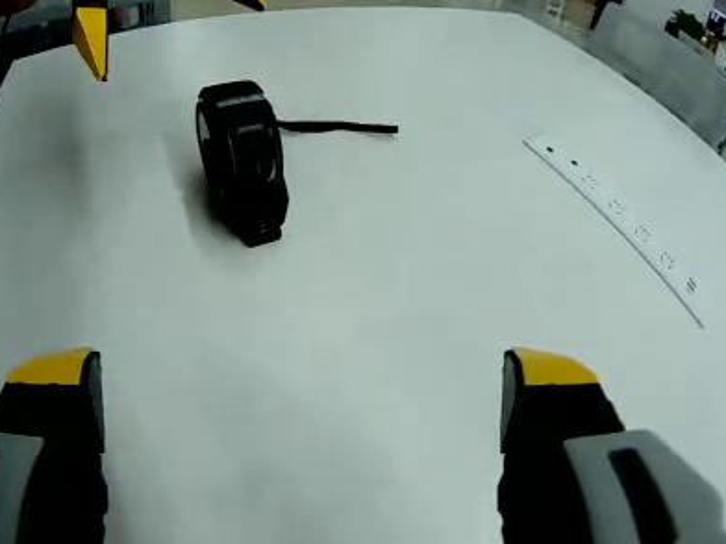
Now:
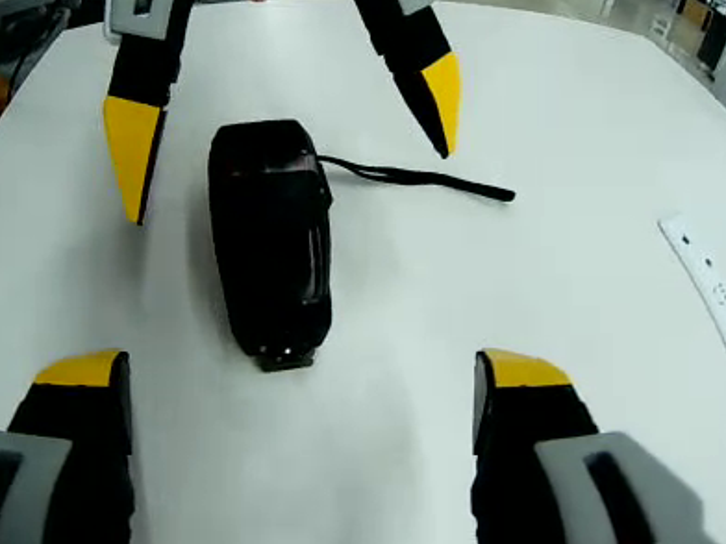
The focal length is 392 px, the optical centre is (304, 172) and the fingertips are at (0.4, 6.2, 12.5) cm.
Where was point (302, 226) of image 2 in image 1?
[265, 126]
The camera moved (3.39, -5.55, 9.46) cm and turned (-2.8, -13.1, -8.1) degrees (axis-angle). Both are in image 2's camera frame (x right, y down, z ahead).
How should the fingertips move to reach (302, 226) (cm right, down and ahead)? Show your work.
Match in image 1: (265, 126)
Lens distortion: small
Without the rotation = (265, 126) rotated by (2.8, 13.1, 8.1) degrees = (363, 107)
Parallax in y = 107 - 226 = -119 px
Pixels from centre = 107 - 172 = -65 px
Depth = (focal length * move down - pixels from centre * move ahead) / parallax = (392 * (-5.55) - (-65) * 9.46) / (-119) = (-2175.6 - (-614.9)) / (-119) = -1560.7 / (-119) = 13.1 cm
Right of the camera = (x - centre x) * depth / focal length = (302 - 304) * 13.1 / 392 = -0.1 cm
Down from the camera = (y - centre y) * depth / focal length = (226 - 172) * 13.1 / 392 = 1.8 cm
Offset = (right, down, depth) - fingertips = (-0.1, 1.8, 13.1) - (0.4, 6.2, 12.5) = (-0.5, -4.4, 0.6) cm
Between the fingers? no
